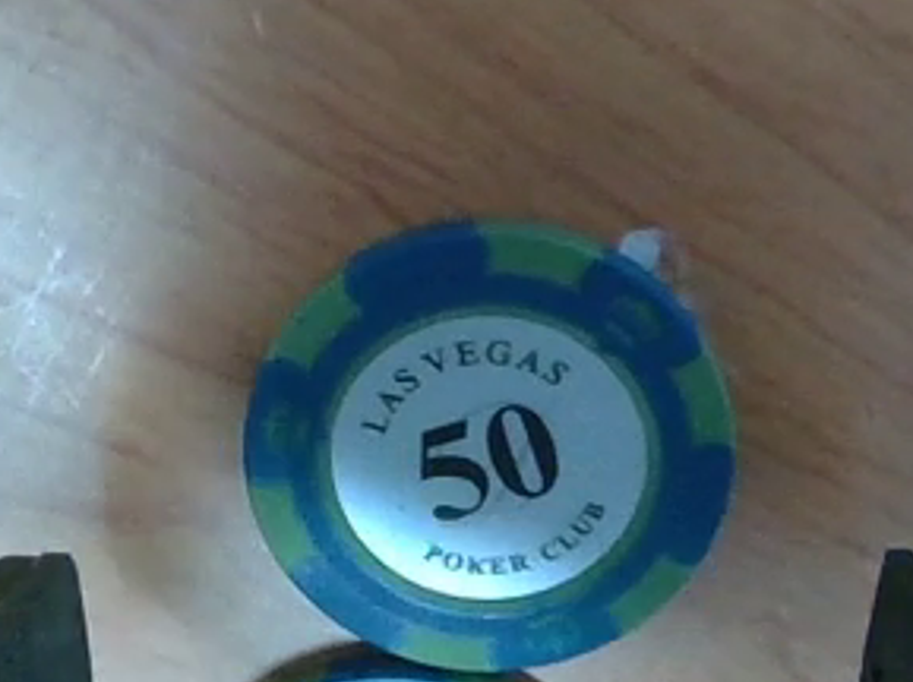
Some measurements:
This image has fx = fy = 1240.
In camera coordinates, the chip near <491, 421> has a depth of 10.0 centimeters.
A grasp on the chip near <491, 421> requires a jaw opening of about 4.0 centimeters.
